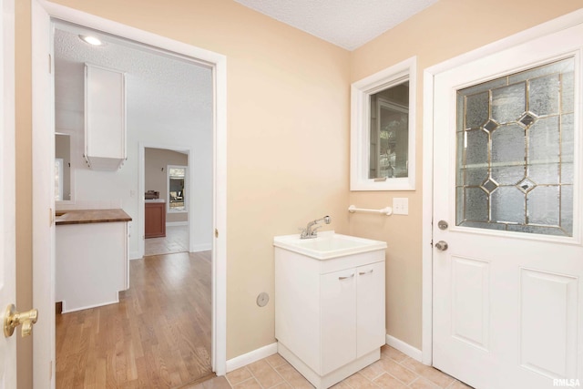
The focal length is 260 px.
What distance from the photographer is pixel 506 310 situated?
1.53 m

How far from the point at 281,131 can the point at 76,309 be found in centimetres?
293

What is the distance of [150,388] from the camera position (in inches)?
66.7

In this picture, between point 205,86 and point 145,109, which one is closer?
point 205,86

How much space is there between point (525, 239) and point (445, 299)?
2.06 feet

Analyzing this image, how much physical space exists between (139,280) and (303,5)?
3.97 meters

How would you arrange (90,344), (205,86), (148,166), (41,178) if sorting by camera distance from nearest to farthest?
1. (41,178)
2. (90,344)
3. (205,86)
4. (148,166)

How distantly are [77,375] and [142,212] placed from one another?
363 cm

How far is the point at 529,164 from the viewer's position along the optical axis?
1484 millimetres

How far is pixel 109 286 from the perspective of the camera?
9.98 feet

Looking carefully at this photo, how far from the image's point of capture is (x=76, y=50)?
8.46 ft

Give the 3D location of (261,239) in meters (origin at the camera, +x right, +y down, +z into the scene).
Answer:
(-0.23, 0.34, 2.01)

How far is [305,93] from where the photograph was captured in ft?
7.37

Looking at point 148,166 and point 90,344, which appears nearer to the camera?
point 90,344

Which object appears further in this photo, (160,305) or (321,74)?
(160,305)

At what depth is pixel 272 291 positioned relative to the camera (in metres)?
2.07

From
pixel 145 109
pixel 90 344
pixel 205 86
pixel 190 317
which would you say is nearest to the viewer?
pixel 90 344

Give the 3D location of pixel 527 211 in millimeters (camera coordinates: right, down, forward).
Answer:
(1334, 98, 1491)

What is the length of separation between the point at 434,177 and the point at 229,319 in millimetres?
1762

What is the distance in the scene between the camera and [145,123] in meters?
4.99

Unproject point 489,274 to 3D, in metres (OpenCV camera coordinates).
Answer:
(1.21, 0.49, 1.61)

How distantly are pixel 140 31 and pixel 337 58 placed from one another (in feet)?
5.27

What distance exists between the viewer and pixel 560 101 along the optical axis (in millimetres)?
1394
